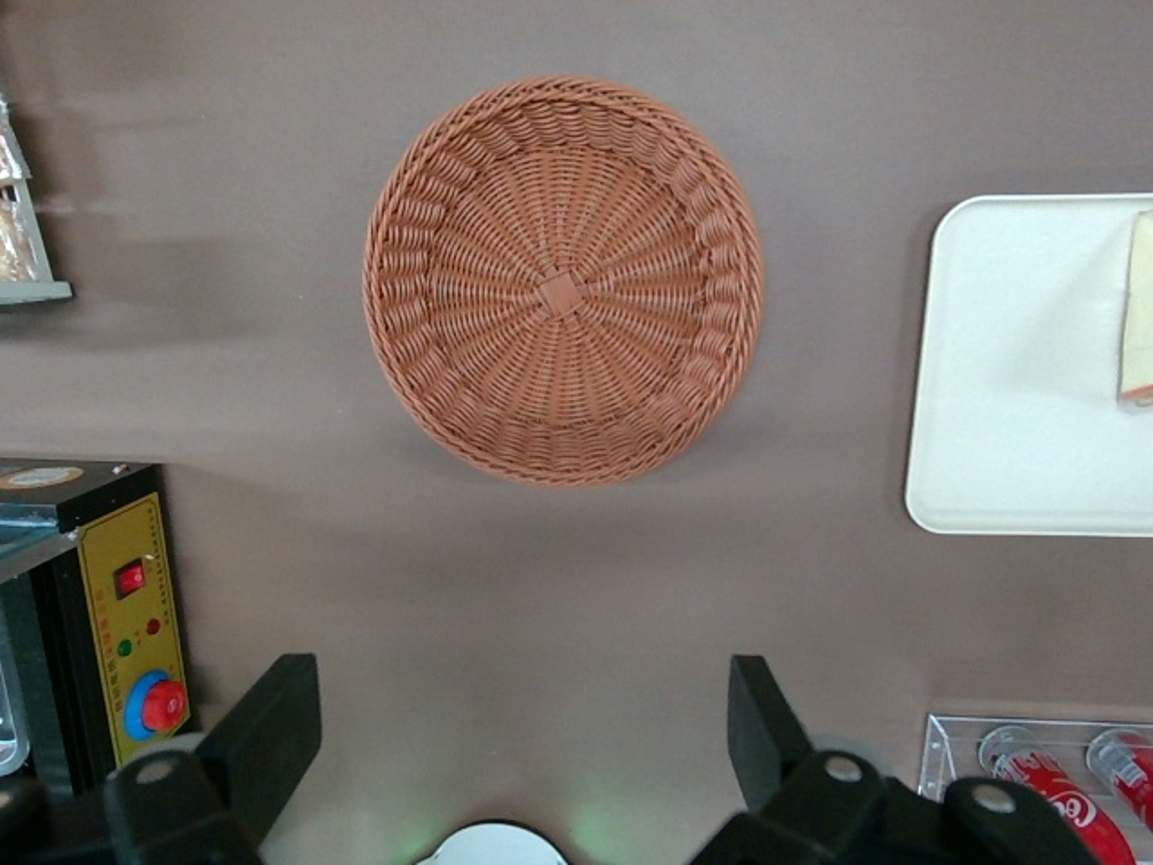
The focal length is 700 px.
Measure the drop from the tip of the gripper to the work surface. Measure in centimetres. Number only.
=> 42.6
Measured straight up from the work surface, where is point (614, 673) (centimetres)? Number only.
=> 0.0
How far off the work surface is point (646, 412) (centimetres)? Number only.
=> 1.9
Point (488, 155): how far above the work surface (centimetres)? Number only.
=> 2.3
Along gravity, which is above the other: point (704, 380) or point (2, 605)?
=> point (2, 605)
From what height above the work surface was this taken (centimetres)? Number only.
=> 57.0
